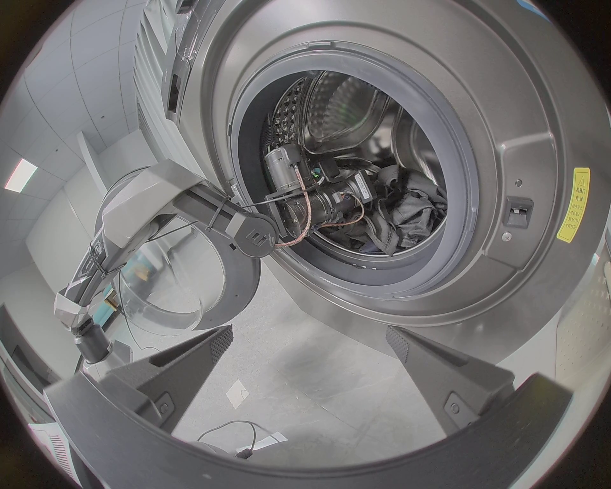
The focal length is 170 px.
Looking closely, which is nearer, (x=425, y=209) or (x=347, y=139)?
(x=425, y=209)

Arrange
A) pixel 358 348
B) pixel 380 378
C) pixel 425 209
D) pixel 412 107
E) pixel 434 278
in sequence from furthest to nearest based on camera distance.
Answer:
pixel 358 348 → pixel 380 378 → pixel 425 209 → pixel 434 278 → pixel 412 107

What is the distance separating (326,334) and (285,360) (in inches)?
6.84

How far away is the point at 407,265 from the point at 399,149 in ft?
0.82

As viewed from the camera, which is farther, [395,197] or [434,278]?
[395,197]

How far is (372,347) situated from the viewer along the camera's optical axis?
419 millimetres

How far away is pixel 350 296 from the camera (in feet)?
0.98

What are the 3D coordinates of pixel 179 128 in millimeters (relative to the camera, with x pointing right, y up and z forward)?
(-284, 262, 267)

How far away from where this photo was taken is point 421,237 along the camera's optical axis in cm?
24.1

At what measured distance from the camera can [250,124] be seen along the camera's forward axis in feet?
0.58

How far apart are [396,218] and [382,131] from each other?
19.9 centimetres

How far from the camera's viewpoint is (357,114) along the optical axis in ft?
1.01

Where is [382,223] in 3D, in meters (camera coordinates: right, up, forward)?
(0.134, 0.035, 0.270)

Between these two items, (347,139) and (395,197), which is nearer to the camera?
(395,197)

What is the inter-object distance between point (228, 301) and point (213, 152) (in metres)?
0.34

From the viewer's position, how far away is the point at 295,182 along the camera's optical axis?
7.86 inches

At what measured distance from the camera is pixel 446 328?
0.554ft

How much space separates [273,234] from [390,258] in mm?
195

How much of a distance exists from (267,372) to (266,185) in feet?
1.97

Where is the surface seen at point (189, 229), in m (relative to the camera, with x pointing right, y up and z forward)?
(-0.231, 0.030, 0.287)

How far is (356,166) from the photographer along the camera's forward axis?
410mm

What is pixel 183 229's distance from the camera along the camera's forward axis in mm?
284

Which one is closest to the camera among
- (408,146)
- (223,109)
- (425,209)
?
(223,109)
